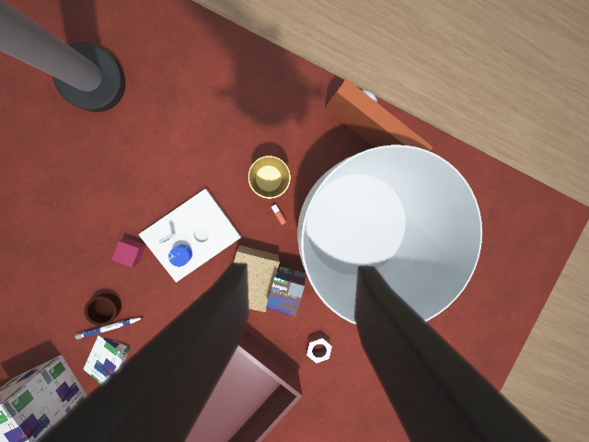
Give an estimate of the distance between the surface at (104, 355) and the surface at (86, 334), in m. 0.043
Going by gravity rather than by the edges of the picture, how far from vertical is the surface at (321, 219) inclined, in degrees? 90
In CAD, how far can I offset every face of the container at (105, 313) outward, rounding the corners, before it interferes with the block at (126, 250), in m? 0.060
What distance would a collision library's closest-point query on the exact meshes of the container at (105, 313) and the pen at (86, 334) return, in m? 0.006
